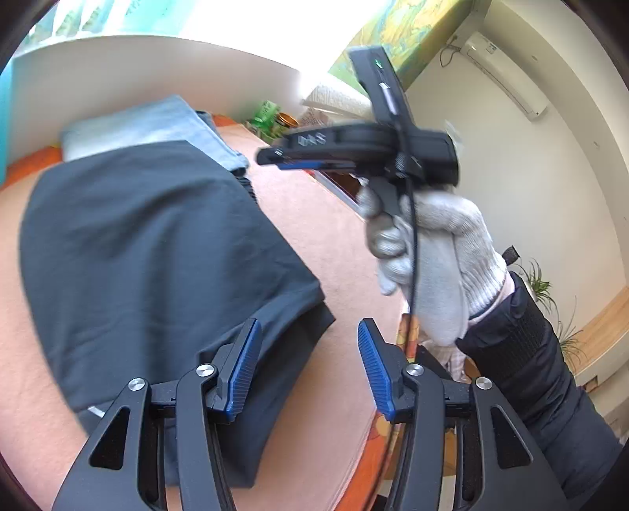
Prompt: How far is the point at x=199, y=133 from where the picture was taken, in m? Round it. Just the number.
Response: 0.28

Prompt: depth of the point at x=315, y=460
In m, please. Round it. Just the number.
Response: 0.16

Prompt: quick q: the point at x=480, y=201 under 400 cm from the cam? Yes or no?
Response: yes

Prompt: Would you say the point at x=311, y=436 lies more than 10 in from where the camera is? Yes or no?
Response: no

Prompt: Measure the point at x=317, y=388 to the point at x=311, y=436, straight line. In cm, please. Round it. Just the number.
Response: 5

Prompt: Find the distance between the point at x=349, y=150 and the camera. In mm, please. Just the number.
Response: 122

